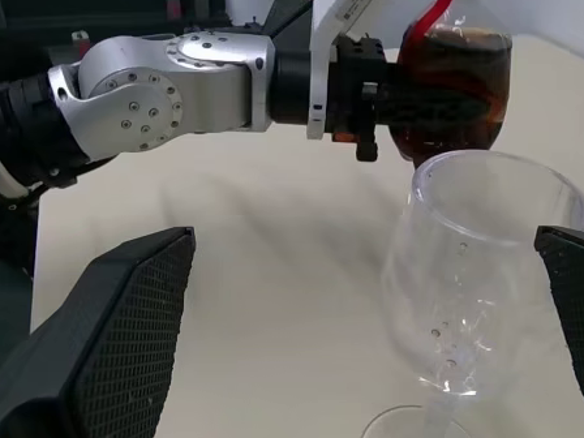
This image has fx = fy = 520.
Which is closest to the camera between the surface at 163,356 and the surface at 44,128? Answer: surface at 163,356
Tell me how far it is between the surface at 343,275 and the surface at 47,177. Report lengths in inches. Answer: 8.1
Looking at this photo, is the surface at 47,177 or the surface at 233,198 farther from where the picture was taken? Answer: surface at 233,198
